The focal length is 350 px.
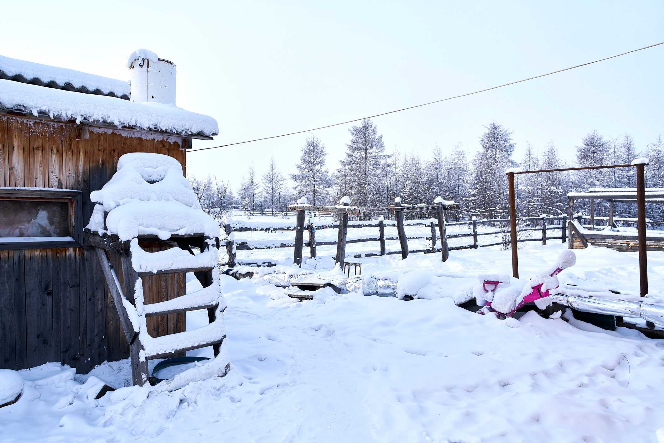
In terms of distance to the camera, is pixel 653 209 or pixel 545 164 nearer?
pixel 653 209

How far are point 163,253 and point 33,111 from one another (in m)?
1.62

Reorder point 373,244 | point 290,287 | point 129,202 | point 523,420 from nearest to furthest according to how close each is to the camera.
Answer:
point 523,420, point 129,202, point 290,287, point 373,244

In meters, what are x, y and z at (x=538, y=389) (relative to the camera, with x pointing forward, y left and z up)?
(2.87, -1.71, -1.39)

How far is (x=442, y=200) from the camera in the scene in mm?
10312

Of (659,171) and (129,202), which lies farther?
(659,171)

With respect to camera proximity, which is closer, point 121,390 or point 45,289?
point 121,390

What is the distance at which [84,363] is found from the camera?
3.45 m

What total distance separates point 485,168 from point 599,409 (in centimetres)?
2792

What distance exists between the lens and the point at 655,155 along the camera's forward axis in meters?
33.2

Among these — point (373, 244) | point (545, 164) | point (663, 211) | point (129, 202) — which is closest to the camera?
point (129, 202)

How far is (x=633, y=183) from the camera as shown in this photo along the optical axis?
2759 centimetres

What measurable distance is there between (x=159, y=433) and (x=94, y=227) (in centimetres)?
192

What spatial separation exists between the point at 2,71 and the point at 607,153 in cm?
4140

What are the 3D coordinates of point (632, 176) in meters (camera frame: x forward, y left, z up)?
(28.73, -24.88, 3.75)

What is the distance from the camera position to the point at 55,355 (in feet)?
11.0

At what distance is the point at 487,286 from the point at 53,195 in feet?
16.6

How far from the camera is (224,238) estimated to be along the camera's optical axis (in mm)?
8859

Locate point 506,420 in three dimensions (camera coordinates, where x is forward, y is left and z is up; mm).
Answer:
(2447, -1235, -1403)

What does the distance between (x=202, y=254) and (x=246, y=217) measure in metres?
20.9

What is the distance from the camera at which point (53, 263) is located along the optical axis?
3.37 meters

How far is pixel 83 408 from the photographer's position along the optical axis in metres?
2.64

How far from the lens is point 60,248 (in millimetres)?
3402
